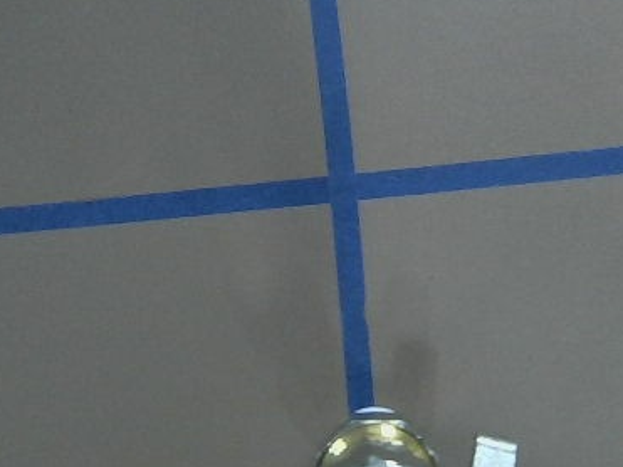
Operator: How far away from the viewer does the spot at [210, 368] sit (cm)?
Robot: roughly 29.3 cm
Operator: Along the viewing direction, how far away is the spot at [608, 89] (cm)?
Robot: roughly 27.6 cm
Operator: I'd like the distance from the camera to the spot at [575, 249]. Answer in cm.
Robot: roughly 28.0 cm
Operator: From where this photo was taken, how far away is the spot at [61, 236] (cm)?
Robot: roughly 29.5 cm
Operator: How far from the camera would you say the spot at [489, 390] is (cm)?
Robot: roughly 28.5 cm
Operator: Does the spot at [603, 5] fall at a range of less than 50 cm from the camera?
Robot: yes
